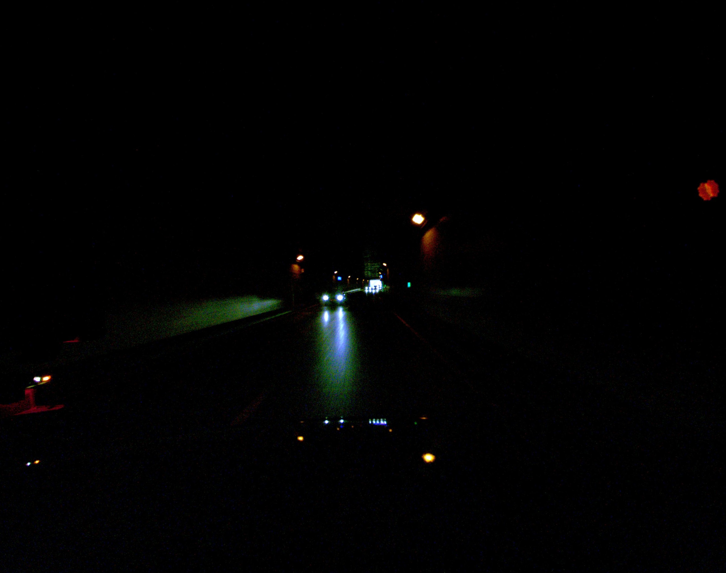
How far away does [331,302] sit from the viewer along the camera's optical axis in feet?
72.2

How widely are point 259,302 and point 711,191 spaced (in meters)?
15.3

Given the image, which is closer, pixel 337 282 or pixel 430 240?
pixel 430 240

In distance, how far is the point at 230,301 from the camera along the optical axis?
11460mm

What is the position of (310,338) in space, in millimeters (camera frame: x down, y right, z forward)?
(1643, -1816, 8563)

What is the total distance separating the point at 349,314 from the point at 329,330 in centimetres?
533

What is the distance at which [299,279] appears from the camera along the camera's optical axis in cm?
2310

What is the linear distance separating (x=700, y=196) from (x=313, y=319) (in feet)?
42.0

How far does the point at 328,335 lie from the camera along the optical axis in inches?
357

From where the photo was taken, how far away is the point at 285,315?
1584 cm

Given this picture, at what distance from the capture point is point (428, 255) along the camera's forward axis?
10854mm

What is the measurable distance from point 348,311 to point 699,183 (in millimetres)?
15673

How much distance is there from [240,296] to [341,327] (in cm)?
545

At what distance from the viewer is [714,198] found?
1.91m

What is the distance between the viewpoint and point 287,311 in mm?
16607

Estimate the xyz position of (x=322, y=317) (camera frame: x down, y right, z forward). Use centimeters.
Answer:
(159, -234, 1438)

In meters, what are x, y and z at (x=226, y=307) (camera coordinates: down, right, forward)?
(0.80, -6.01, 11.08)

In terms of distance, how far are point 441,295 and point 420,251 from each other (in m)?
3.79

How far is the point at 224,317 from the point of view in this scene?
10.9m
